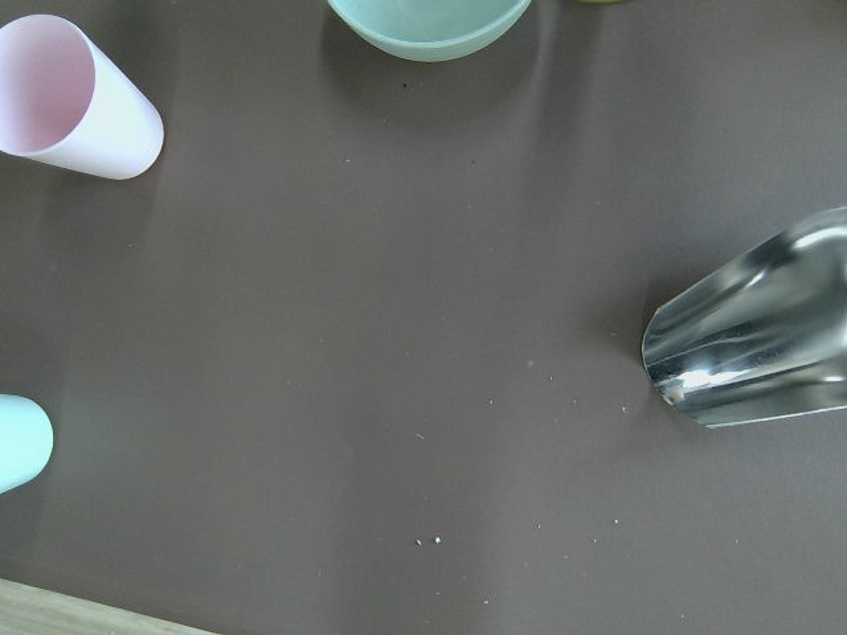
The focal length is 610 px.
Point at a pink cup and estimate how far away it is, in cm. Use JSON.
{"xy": [73, 95], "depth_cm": 36.7}
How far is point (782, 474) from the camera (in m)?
0.34
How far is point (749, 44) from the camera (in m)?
0.35
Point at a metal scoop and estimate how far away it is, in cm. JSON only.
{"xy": [756, 345], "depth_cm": 32.0}
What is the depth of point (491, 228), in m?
0.37
